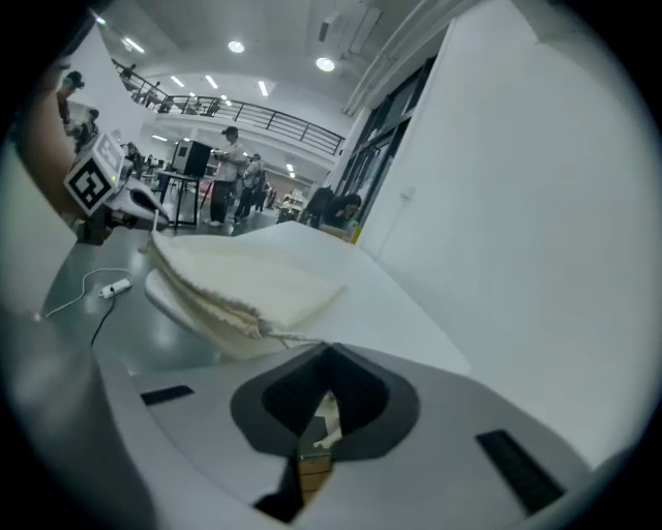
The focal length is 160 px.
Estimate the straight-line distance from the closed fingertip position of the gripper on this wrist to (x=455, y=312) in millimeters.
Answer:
572

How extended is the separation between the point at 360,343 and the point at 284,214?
17.906 feet

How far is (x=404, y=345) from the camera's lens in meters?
0.260

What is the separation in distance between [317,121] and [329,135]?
0.700 m

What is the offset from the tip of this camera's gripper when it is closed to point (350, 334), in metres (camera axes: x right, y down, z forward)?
(0.036, 0.058, 0.123)

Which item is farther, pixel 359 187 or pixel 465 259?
pixel 359 187

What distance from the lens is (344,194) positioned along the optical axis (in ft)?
12.095

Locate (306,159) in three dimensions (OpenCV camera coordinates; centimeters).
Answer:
(-91.1, -377.4, 494.5)

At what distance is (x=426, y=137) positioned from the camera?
0.820m

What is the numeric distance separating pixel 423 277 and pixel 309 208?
369.4 centimetres

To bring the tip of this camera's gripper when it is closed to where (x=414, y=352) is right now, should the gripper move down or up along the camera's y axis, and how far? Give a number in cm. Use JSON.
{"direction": "down", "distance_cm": 11.3}

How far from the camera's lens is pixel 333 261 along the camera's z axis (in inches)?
22.75

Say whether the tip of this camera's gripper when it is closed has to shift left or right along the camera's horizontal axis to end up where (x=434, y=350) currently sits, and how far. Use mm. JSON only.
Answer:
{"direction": "right", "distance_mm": 233}

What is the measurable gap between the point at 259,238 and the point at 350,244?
2.786 feet

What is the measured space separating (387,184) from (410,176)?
0.249m

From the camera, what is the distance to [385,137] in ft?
7.380

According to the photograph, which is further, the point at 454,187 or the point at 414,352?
the point at 454,187

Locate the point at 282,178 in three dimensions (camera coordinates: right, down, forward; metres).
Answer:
(-2.149, -3.760, 6.121)

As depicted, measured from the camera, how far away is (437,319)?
50.2 centimetres

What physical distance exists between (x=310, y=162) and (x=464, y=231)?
5933 millimetres

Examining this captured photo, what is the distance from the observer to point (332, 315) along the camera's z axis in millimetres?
261

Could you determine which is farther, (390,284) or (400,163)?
(400,163)

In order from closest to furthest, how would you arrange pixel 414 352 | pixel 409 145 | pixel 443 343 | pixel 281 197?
pixel 414 352
pixel 443 343
pixel 409 145
pixel 281 197

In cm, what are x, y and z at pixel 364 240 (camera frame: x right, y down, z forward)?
(27.1, -19.5, 125.9)

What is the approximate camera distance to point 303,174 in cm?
622.6

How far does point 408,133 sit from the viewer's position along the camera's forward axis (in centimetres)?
101.7

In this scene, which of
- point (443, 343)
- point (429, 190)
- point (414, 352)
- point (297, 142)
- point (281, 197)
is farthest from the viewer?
point (281, 197)
